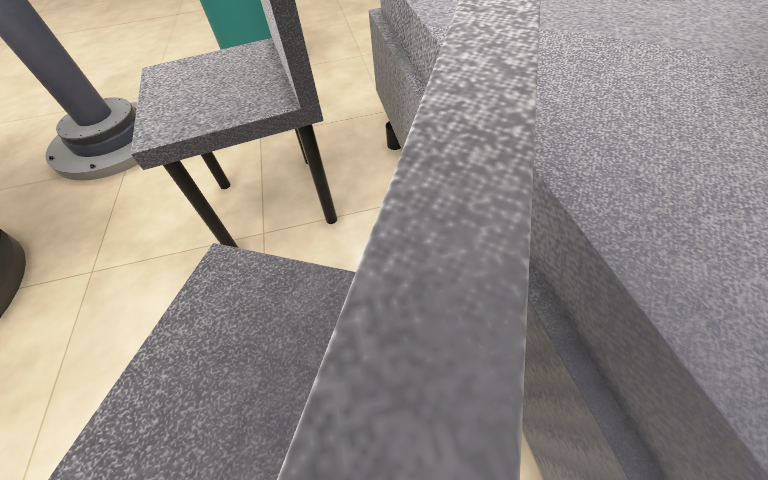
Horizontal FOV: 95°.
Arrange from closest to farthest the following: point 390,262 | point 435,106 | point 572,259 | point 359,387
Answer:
point 359,387, point 390,262, point 435,106, point 572,259

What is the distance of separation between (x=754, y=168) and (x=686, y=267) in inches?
8.59

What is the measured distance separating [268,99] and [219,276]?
1.789 feet

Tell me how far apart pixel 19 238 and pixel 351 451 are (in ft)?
6.212

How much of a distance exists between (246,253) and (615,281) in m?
0.549

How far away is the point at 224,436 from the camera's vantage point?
44.6cm

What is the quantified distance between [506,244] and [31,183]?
2.169 m

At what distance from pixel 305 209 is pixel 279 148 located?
416 mm

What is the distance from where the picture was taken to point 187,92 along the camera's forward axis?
984 millimetres

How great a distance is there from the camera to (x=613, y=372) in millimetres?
430

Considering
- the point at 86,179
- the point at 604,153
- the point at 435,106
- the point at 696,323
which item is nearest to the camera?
the point at 435,106

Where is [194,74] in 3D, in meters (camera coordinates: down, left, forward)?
(-0.489, 0.560, 1.046)

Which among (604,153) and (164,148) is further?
(164,148)

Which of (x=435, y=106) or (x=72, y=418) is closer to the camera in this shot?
(x=435, y=106)

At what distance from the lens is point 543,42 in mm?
720

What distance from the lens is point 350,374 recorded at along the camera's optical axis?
3.46 inches

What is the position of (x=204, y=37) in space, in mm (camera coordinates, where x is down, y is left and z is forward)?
(-1365, 1210, 2385)

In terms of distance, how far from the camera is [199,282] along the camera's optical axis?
592mm

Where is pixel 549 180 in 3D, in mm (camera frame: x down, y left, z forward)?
(-81, -226, 483)

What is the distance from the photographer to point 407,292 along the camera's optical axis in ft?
0.330

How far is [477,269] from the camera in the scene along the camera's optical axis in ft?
0.340

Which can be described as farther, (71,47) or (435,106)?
(71,47)

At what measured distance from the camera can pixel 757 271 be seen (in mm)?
378
